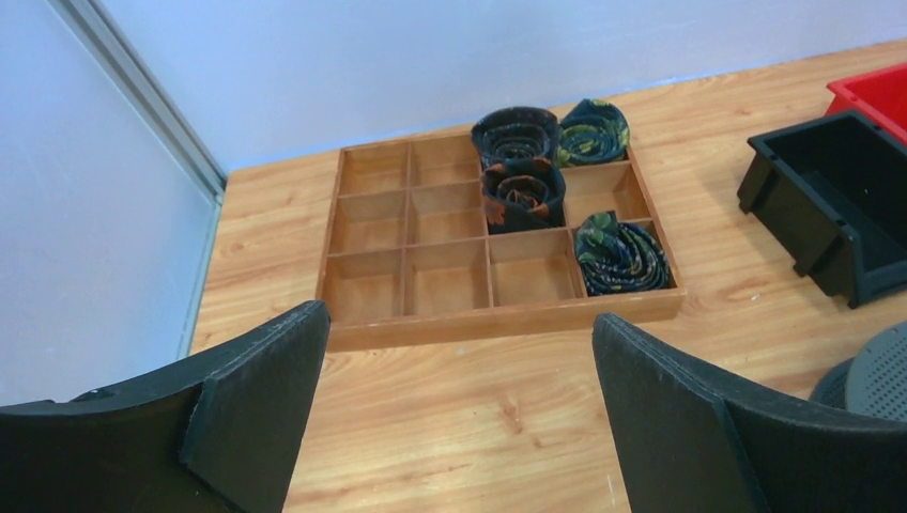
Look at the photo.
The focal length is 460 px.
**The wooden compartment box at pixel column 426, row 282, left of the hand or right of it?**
left

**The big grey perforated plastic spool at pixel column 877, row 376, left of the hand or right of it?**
right

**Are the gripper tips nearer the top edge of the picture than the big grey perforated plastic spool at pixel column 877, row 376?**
yes

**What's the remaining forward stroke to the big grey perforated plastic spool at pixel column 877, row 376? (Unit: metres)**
0.070

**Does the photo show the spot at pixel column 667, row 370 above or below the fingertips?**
below

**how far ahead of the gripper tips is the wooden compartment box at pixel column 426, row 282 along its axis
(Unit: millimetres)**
222

